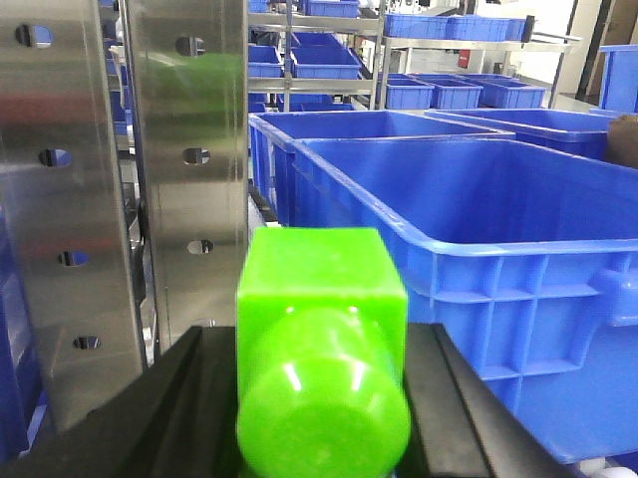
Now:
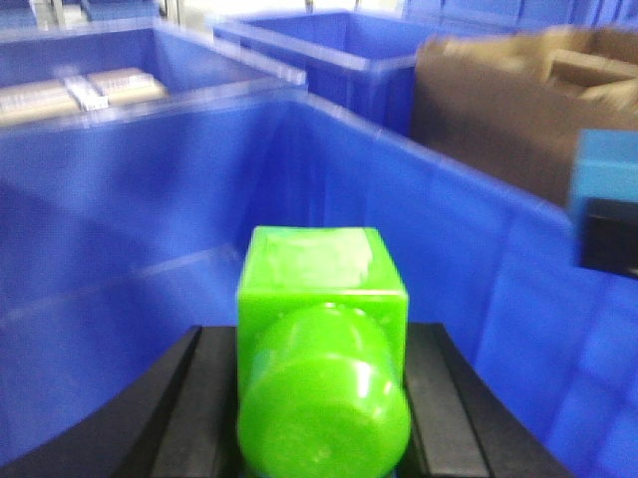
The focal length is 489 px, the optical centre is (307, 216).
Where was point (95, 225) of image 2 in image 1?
hidden
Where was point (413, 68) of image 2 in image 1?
[605, 134]
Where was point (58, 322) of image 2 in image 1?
hidden
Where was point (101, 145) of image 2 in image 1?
[379, 153]
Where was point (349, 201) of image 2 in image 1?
[545, 208]
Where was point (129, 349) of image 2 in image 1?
hidden
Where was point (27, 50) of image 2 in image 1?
[304, 121]
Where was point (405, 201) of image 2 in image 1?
[592, 198]
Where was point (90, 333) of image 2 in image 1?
hidden
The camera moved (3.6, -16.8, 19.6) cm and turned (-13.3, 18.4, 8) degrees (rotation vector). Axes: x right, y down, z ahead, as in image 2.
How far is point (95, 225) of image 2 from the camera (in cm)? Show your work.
In image 1: hidden, so can't triangulate
Estimated depth ~ 41.8 cm
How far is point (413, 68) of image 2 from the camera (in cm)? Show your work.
In image 1: (605, 134)
Lens distortion: small
Corrected for the turn = (605, 134) rotated by (13.3, -18.4, -8) degrees = (412, 0)
Disparity in y = 0 - 68 = -68 px
Pixels from centre = 0 - 216 = -216 px
Depth = (focal length * move down - pixels from centre * move ahead) / disparity = (489 * (-16.8) - (-216) * 19.6) / (-68) = (-8215.2 - (-4233.6)) / (-68) = -3981.6 / (-68) = 58.6 cm
